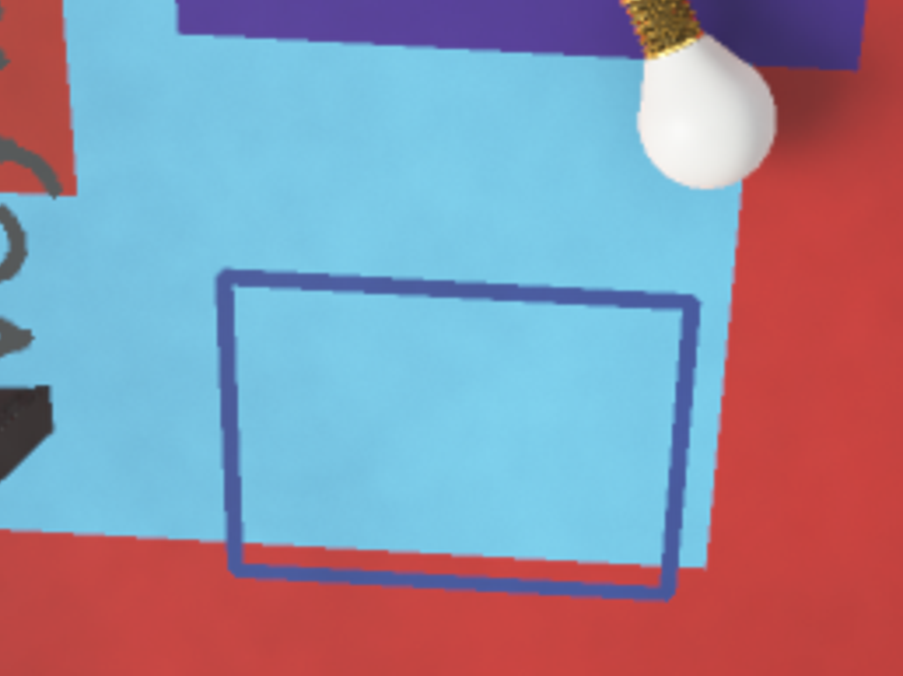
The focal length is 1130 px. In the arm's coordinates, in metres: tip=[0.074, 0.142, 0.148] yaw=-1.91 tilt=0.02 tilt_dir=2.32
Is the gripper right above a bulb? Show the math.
Bulb: at (694, 92)
Where the gripper would land: (533, 212)
Gap right in the image: about 0.029 m
Gap up in the image: about 0.029 m
Image right, in the arm's axes = (cos(yaw), sin(yaw)) = (cos(-1.91), sin(-1.91)) = (-0.333, -0.943)
Image up, in the arm's axes = (-sin(yaw), cos(yaw)) = (0.943, -0.333)
Move = gap right * image right + gap up * image up = 0.029 * (-0.333, -0.943) + 0.029 * (0.943, -0.333) = (0.018, -0.037) m
New position = tip + move = (0.074, 0.142) + (0.018, -0.037) = (0.092, 0.105) m
Length of the move = sqrt(0.018^2 + (-0.037)^2) = 0.041 m
Lined up (within 0.02 m)? 0.041 >= 0.02, so no
